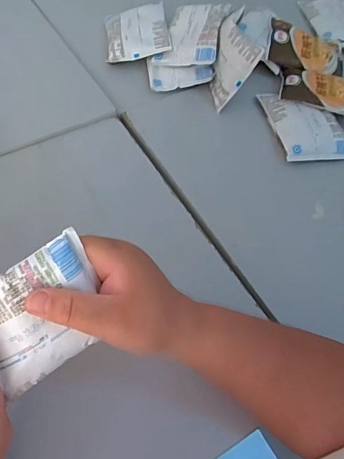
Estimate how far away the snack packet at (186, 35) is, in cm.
59.2
